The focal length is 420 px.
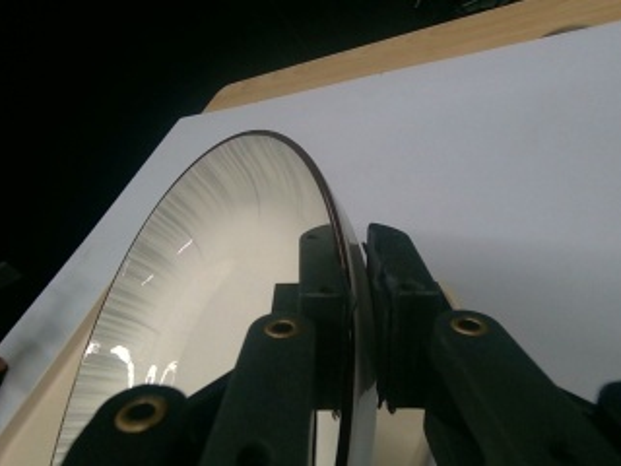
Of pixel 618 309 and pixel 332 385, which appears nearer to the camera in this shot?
pixel 332 385

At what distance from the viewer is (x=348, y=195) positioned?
338mm

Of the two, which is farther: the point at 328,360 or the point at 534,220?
the point at 534,220

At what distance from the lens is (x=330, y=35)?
4.675 feet

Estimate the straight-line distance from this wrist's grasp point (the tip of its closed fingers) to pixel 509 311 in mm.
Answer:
138

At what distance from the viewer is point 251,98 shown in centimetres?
59.8

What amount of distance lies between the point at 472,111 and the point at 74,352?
1.401 ft

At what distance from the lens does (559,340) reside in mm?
191

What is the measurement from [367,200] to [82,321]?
315mm

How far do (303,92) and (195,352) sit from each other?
381mm

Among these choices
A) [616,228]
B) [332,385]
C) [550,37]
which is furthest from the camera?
[550,37]

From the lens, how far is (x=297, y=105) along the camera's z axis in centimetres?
47.8

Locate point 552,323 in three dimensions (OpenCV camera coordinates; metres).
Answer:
(0.114, 0.043, 0.197)

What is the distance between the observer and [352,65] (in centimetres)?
49.5

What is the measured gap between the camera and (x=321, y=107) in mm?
445

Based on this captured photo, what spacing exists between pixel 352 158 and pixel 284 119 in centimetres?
14.6

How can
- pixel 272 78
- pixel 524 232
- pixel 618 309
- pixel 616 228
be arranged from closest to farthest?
pixel 618 309 < pixel 616 228 < pixel 524 232 < pixel 272 78

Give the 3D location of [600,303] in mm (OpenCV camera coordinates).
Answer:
(133, 32, 190)

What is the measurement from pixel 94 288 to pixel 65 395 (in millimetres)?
134

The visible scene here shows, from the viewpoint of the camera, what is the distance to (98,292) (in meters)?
0.476

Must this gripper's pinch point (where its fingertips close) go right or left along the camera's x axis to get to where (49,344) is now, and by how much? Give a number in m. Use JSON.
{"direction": "left", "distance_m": 0.299}

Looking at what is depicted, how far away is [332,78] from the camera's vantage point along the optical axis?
19.66 inches

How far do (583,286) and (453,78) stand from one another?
8.47 inches

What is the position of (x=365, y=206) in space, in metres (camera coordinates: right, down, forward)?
(0.042, -0.020, 0.318)

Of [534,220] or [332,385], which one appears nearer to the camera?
[332,385]

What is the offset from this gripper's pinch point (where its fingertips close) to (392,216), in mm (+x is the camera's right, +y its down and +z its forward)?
(48, -18, 183)

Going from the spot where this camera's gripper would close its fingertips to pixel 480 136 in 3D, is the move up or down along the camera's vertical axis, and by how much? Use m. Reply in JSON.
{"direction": "up", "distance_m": 0.074}
